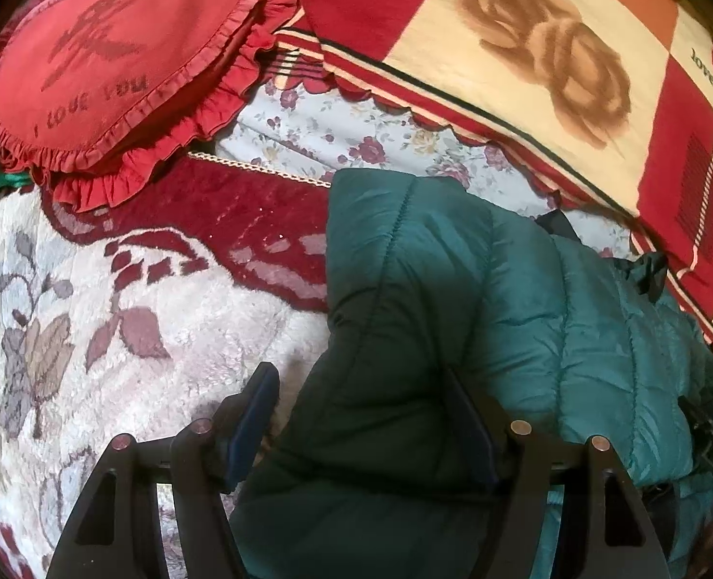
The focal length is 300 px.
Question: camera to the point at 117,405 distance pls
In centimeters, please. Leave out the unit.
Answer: 11.4

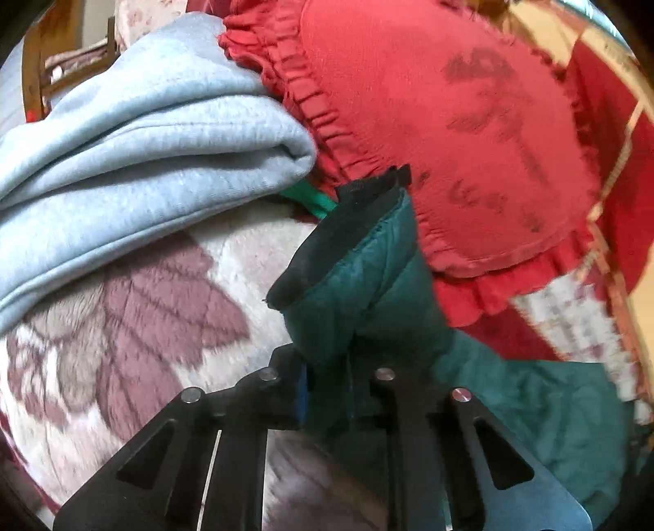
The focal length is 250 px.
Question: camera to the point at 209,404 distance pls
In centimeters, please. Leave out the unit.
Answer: 6.7

